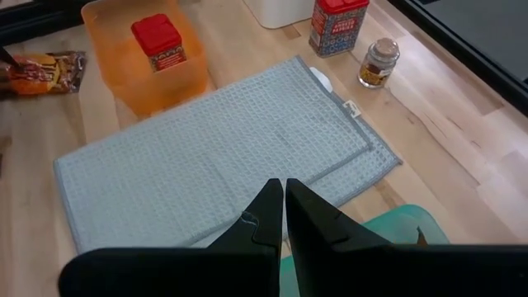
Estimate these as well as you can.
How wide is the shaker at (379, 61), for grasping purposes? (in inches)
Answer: Maybe 1.6 inches.
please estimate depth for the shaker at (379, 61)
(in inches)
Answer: Roughly 13.6 inches.
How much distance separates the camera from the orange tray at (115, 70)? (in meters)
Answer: The orange tray at (115, 70) sits about 0.407 meters away.
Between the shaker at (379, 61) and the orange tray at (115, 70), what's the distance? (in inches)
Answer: Close to 15.0 inches.
